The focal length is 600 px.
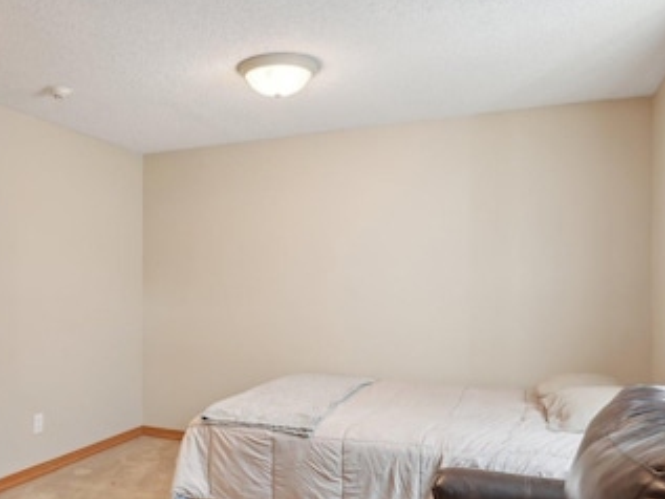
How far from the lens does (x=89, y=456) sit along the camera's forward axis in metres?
4.00

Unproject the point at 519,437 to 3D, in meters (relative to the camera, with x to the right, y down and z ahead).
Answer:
(0.77, 0.82, 2.74)

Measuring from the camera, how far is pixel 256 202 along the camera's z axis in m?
4.62

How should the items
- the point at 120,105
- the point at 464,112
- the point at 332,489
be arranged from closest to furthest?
the point at 332,489 < the point at 120,105 < the point at 464,112

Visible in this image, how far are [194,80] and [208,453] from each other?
195 centimetres

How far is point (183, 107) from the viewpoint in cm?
367

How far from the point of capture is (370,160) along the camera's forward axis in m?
4.42

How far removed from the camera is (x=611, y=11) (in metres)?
2.75

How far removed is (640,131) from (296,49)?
2256 mm

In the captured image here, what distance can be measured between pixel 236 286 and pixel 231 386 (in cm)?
80

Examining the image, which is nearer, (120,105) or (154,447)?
(120,105)

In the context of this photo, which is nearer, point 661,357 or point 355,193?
point 661,357

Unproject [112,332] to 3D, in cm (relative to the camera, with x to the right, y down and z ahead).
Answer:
(-174, 65, 442)

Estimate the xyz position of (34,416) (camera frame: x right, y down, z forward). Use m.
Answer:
(-1.93, 1.09, 3.52)

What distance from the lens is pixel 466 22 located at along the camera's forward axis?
8.98 ft

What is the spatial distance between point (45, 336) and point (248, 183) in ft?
6.29

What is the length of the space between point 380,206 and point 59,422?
2.70 m

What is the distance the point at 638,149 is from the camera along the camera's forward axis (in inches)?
158

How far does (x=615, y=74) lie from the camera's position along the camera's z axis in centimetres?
357

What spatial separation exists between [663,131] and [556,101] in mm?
617

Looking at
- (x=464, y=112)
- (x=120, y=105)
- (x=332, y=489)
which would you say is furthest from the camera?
(x=464, y=112)

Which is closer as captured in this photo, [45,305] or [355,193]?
[45,305]

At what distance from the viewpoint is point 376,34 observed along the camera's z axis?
2799 millimetres
